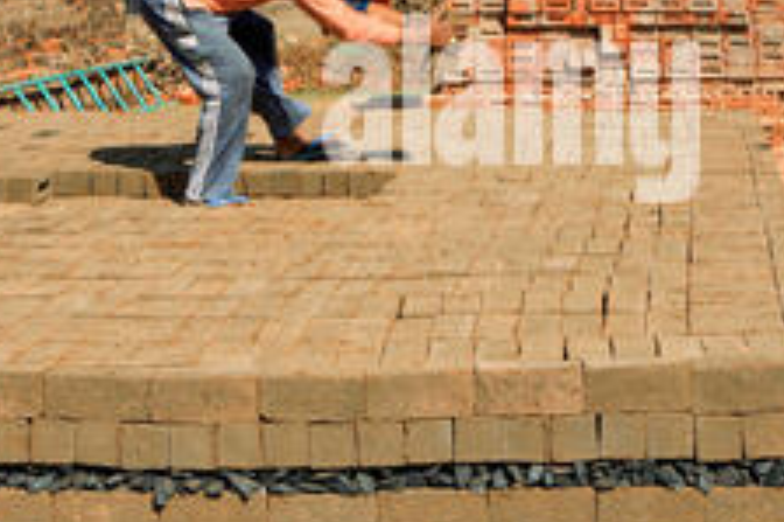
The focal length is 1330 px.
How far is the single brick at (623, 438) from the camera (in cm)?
355.5
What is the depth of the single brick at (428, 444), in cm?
356.4
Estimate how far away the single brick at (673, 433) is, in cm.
355.5
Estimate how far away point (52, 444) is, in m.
3.611
